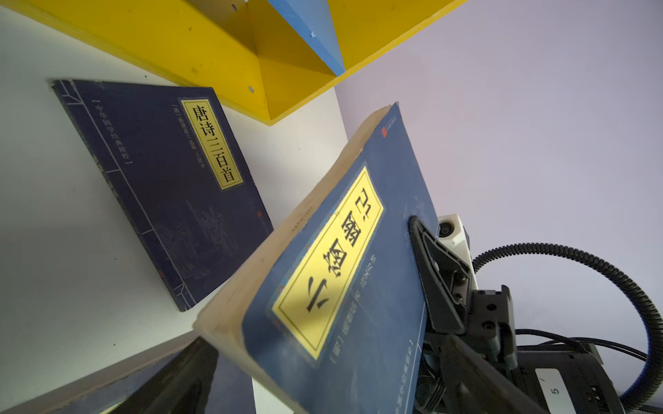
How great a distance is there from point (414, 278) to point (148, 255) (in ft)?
0.70

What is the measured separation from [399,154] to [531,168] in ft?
1.77

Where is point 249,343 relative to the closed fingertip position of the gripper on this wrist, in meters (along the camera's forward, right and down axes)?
(-0.029, -0.023, -0.015)

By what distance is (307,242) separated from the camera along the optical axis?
90 millimetres

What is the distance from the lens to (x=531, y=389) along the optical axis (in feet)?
0.62

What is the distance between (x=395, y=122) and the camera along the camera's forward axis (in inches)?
7.37

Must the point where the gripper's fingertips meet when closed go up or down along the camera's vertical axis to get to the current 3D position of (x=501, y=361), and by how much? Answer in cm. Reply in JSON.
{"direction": "down", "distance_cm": 4.8}

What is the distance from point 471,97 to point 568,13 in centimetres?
21.0

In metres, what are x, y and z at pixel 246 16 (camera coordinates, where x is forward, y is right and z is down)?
(0.377, -0.134, -0.297)

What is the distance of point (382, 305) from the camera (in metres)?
0.13

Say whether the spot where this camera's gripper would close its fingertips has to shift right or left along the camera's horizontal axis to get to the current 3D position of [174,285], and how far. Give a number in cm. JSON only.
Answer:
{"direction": "left", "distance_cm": 13.3}

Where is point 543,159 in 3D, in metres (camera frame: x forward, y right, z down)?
(0.521, 0.481, -0.110)

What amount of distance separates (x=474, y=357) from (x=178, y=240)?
0.750ft

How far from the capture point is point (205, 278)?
0.22m

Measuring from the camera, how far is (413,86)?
0.63 metres

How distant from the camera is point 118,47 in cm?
20.5

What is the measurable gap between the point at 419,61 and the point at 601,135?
1.367 ft

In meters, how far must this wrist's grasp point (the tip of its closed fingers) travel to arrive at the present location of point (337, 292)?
0.02

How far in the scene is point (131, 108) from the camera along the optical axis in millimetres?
202

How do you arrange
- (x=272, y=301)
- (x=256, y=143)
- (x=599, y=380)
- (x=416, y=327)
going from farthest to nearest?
(x=256, y=143) > (x=599, y=380) > (x=416, y=327) > (x=272, y=301)

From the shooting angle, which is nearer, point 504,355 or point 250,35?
point 504,355

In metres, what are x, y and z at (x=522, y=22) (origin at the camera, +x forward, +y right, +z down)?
(0.515, 0.430, -0.394)

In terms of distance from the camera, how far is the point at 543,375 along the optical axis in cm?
19.1

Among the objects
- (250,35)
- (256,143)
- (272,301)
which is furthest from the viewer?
(250,35)

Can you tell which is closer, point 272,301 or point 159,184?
point 272,301

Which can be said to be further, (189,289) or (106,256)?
(189,289)

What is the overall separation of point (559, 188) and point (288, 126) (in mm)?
598
